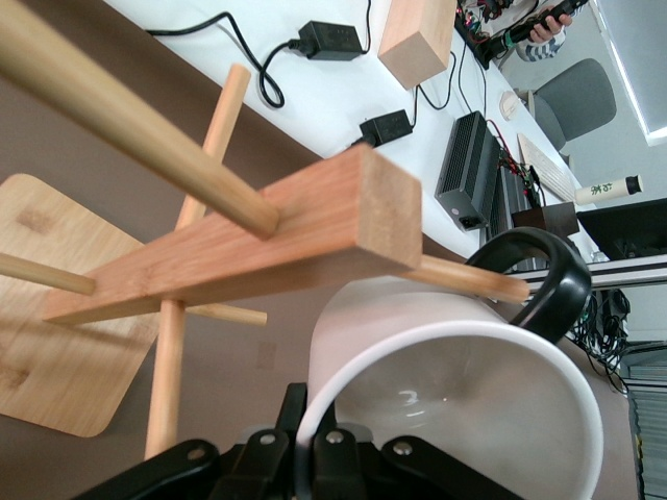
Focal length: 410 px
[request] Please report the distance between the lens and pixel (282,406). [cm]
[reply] 14.1 cm
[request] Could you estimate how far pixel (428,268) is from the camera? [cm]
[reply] 13.3 cm
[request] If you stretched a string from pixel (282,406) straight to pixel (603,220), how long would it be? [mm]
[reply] 1263 mm
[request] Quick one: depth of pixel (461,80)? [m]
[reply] 0.979 m
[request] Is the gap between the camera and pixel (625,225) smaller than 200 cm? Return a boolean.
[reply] true
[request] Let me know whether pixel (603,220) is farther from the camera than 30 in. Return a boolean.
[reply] true
